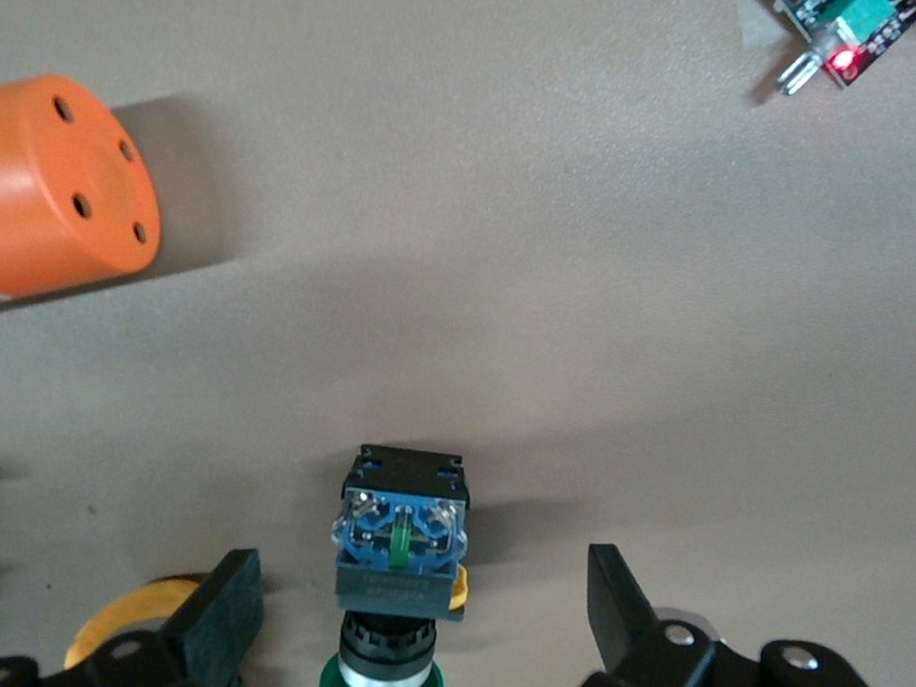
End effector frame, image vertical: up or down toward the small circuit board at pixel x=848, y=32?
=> Up.
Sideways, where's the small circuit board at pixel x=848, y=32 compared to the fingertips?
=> 0.106 m right.
